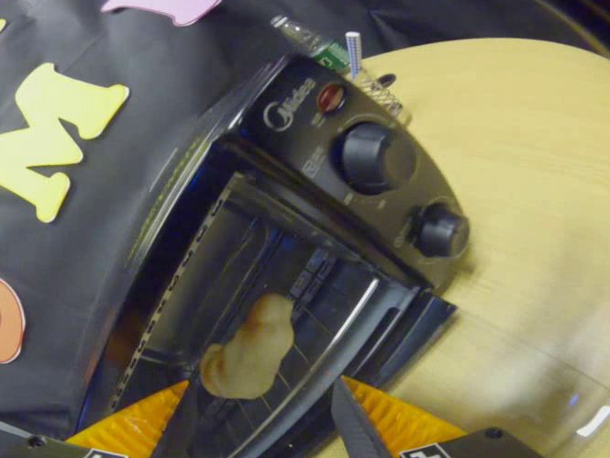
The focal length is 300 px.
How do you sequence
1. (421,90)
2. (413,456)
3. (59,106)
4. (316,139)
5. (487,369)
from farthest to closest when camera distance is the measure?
(59,106)
(421,90)
(487,369)
(316,139)
(413,456)

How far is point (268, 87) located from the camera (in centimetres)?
9.4

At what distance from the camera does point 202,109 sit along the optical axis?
54.5 centimetres

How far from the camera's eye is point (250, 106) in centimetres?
9.1

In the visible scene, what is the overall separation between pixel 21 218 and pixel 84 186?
169mm

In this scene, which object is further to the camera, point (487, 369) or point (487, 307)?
point (487, 307)

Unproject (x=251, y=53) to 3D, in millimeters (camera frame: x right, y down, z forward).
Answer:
(-99, -480, 570)

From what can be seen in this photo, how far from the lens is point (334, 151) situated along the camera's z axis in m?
0.114

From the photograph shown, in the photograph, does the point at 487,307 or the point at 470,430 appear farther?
the point at 487,307

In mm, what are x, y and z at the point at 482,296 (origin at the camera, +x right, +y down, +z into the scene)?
(127, 47, 174)

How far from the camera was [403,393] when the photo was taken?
0.171m

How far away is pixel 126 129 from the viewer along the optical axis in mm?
486

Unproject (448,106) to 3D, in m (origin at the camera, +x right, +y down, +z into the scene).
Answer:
(0.179, -0.174, 0.298)

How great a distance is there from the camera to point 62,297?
17.45 inches

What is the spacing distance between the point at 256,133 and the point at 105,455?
129 mm

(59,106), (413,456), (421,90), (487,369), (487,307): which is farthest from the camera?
(59,106)

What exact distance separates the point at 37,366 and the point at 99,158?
1.812 ft

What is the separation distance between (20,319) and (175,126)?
1.974ft

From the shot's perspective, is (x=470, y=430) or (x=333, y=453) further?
(x=333, y=453)

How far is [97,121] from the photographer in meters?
0.457

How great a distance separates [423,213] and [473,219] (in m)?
0.094

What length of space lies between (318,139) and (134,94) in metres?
0.587

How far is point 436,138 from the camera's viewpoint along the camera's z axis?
29.0cm
